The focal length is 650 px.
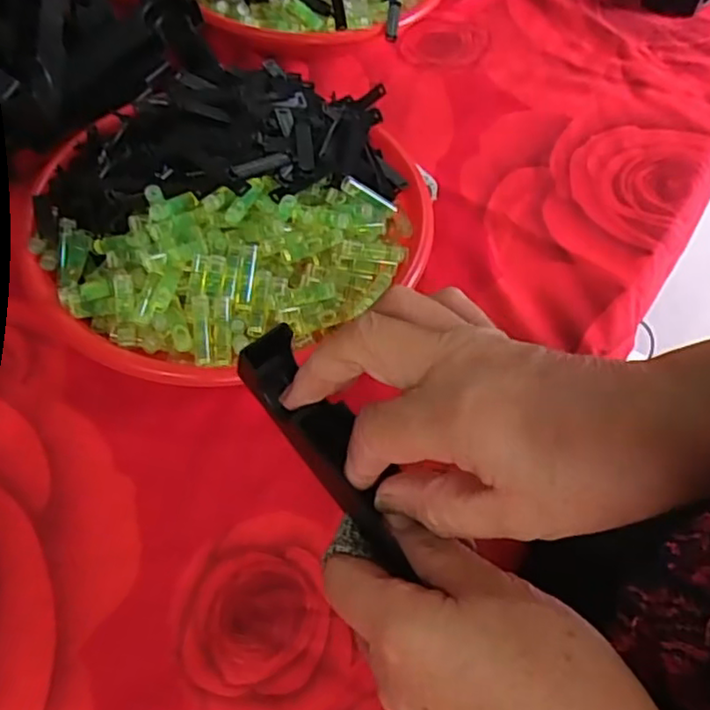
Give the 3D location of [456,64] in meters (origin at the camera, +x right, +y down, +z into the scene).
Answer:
(0.087, -0.250, 0.560)

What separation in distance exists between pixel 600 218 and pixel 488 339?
0.27 m

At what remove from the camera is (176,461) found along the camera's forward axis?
355mm

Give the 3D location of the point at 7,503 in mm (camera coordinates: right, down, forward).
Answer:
(-180, 77, 338)

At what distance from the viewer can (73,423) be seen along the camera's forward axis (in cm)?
36.9

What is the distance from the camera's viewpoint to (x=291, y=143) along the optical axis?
1.328ft

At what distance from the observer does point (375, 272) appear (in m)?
0.40

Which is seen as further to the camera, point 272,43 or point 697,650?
point 272,43

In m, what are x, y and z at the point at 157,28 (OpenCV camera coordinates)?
(-0.145, -0.240, 0.479)

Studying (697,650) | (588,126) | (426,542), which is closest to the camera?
(426,542)

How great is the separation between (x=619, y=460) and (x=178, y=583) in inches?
8.64

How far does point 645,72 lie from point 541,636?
1.723ft

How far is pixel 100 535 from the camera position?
1.097 ft

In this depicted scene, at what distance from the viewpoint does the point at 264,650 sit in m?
0.31

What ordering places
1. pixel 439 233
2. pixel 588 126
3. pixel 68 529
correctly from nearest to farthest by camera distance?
pixel 68 529 < pixel 439 233 < pixel 588 126

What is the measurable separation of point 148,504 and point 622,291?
0.32 metres

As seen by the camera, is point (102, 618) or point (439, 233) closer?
point (102, 618)

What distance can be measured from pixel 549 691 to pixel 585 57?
537 mm

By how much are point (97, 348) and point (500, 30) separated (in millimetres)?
455

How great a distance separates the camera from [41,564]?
32.3cm

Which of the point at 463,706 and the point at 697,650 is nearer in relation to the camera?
the point at 463,706

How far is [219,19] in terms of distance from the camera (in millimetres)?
527

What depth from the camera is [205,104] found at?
411 mm
